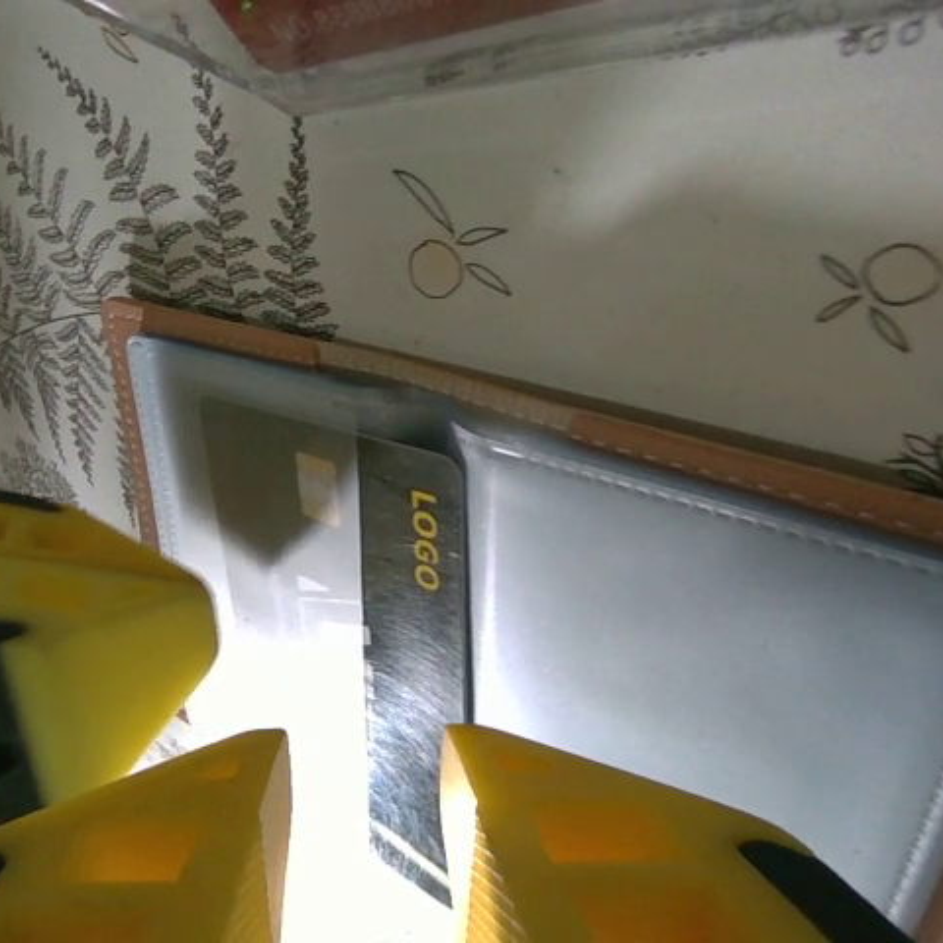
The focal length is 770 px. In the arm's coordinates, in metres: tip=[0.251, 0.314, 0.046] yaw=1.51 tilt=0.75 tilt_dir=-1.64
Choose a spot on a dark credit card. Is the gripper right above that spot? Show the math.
Dark credit card: at (415, 629)
Where the gripper would land: (501, 649)
Offset right in the picture ≈ -0.015 m
Offset up in the picture ≈ -0.003 m
Picture right, in the arm's axes = (cos(yaw), sin(yaw)) = (cos(1.51), sin(1.51)) = (0.061, 0.998)
Picture up, in the arm's axes = (-sin(yaw), cos(yaw)) = (-0.998, 0.061)
Move = offset right · picture right + offset up · picture up = -0.015 · (0.061, 0.998) + (-0.003) · (-0.998, 0.061) = (0.002, -0.015) m
Goal = tip + move = (0.251, 0.314) + (0.002, -0.015) = (0.253, 0.299) m
Length of the move = √(0.002² + (-0.015)²) = 0.015 m
Lined up (within 0.02 m)? 0.015 < 0.02, so yes
